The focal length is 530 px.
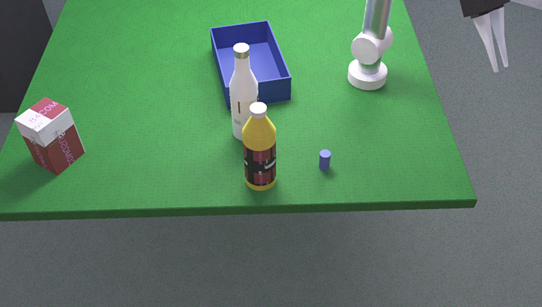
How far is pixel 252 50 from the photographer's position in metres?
1.411

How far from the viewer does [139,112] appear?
49.33 inches

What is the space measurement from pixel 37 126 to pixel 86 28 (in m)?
0.552

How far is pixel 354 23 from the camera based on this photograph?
1497 mm

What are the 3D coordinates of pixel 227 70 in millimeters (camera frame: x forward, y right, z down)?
(1353, -110, -212)

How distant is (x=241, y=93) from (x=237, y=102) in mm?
28

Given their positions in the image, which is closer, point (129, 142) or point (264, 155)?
point (264, 155)

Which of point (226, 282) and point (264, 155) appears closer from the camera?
point (264, 155)

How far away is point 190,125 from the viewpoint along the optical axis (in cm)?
122.2

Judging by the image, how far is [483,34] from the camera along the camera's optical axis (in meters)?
1.067

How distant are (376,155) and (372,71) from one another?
239mm

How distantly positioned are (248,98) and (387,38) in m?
0.376

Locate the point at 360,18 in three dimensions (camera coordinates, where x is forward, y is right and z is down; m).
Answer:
(1.514, 0.255, -0.385)

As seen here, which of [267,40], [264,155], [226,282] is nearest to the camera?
[264,155]

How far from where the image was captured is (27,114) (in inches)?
41.56

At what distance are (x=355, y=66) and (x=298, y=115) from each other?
7.90 inches

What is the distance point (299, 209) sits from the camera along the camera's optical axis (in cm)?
107.4

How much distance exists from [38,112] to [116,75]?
1.042 feet

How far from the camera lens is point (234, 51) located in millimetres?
1033

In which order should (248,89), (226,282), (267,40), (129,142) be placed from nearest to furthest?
(248,89) < (129,142) < (267,40) < (226,282)

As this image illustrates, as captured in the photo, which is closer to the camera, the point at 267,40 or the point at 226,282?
the point at 267,40

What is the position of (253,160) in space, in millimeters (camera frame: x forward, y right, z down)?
(1024, -34, 14)

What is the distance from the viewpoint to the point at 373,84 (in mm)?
1282
